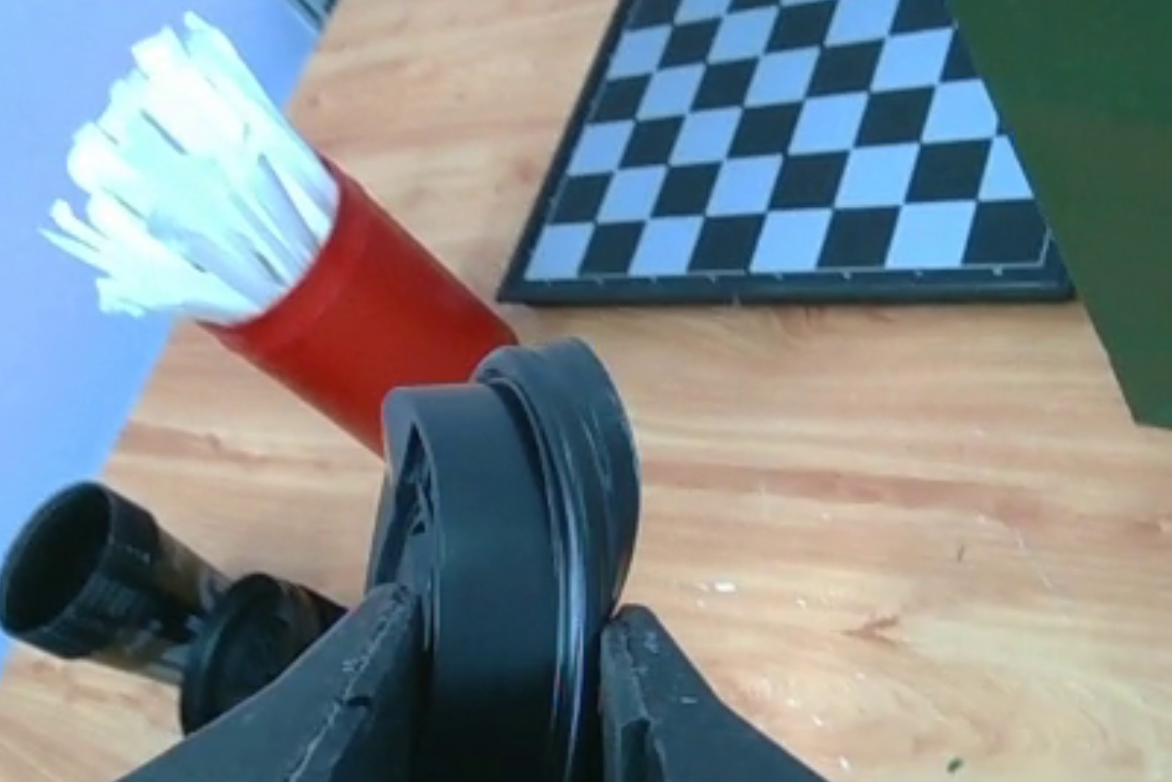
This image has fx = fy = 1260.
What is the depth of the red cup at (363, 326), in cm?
64.0
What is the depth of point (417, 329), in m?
0.639
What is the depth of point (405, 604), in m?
0.138
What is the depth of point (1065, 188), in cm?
38.3
